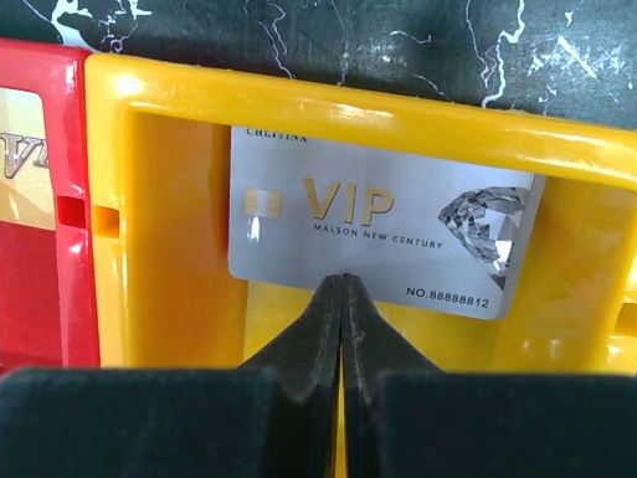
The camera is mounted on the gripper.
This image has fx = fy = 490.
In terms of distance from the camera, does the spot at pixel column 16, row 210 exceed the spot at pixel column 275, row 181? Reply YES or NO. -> YES
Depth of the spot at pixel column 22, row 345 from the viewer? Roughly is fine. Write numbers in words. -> two hundred thirty-three millimetres
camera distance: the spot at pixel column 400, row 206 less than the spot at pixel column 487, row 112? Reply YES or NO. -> NO
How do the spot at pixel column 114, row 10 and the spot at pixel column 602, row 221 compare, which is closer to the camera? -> the spot at pixel column 602, row 221
